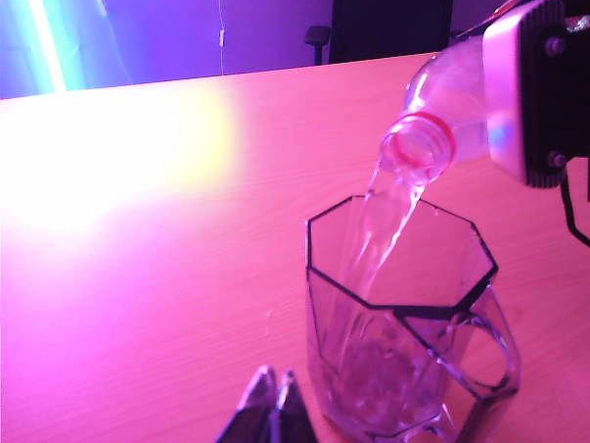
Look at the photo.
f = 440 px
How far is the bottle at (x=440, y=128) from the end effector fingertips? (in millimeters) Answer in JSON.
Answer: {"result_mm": 141}
